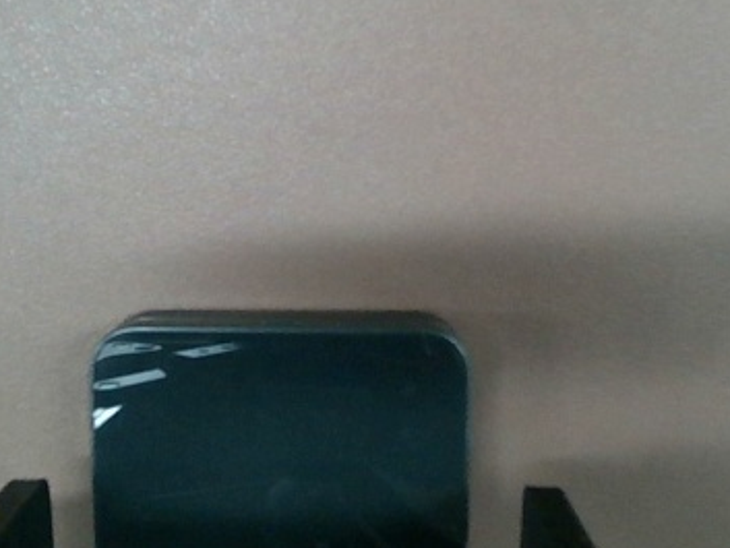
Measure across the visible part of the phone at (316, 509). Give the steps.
Real span ≈ 7.0 cm
Edges: (96, 509), (466, 509)
Span in the image = 466 - 96 = 370 px
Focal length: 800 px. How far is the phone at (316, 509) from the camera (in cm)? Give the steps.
Distance from the camera = focal length · real span / span in the image = 800 · 7.0 / 370 = 15.1 cm
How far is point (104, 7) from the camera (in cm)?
16.0
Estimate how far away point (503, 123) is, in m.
0.16
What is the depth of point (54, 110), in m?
0.16
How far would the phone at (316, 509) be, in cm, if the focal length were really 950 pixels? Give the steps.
Distance from the camera = focal length · real span / span in the image = 950 · 7.0 / 370 = 18.0 cm
